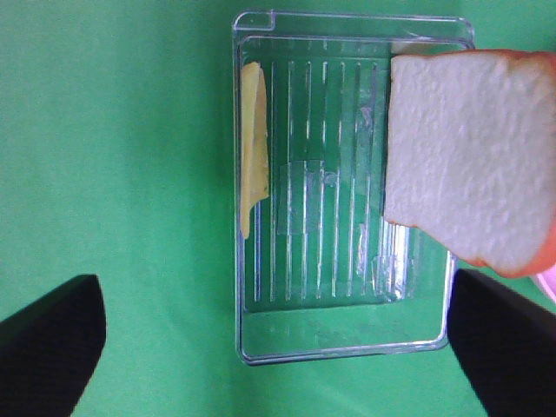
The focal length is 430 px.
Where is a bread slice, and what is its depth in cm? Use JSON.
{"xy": [472, 165], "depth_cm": 21.1}
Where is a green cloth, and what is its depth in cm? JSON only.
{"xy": [116, 182], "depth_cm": 26.9}
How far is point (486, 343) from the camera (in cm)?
10.4
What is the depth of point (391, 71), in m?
0.280
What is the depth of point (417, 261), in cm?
31.5
